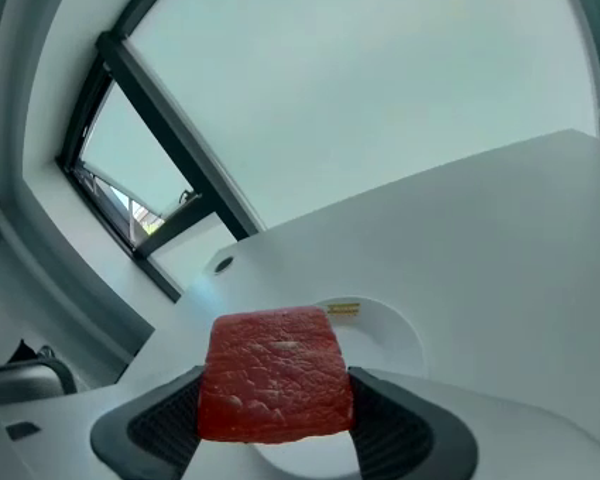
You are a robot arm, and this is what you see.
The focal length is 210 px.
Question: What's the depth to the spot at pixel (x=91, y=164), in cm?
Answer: The spot at pixel (x=91, y=164) sits about 95.5 cm away.

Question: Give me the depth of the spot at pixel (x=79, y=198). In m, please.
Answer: It's 0.921 m away.

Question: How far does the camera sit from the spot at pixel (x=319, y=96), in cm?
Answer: 63.7 cm from the camera.

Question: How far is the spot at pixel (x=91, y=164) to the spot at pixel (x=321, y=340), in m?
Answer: About 1.661 m apart.

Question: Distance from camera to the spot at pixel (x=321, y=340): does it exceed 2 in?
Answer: yes

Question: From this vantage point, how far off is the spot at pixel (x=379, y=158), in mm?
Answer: Around 711 mm.

